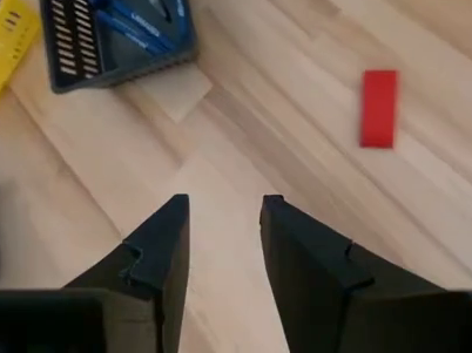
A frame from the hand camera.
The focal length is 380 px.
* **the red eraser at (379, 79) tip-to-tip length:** 49 mm
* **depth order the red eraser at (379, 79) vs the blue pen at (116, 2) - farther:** the blue pen
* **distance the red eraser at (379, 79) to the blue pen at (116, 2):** 211 mm
